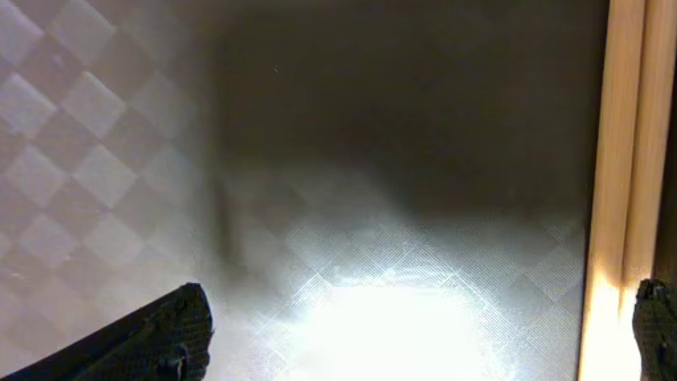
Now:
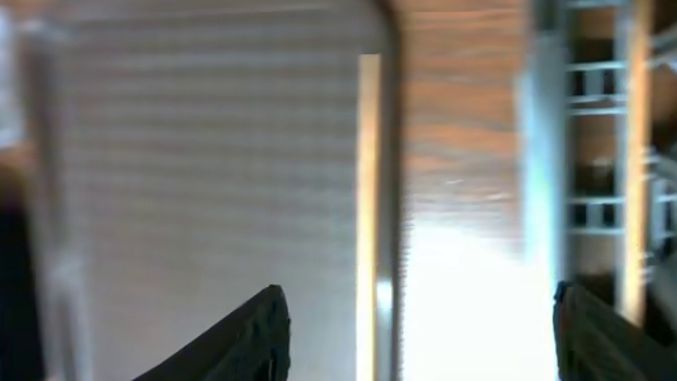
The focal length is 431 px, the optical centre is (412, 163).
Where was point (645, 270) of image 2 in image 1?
out of view
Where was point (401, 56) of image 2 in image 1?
out of view
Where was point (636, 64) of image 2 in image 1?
out of view
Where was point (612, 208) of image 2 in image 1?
out of view
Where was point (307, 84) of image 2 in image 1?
out of view
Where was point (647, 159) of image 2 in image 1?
out of view
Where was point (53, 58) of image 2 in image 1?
out of view
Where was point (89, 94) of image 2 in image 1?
out of view
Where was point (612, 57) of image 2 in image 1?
out of view
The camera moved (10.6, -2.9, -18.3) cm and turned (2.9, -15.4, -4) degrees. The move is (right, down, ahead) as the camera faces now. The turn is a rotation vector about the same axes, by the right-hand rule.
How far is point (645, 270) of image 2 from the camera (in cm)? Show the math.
Same point in image 1: out of view, so can't triangulate
Depth ≈ 21.1 cm
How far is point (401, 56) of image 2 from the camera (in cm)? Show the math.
Same point in image 1: out of view, so can't triangulate
Depth ≈ 25.4 cm
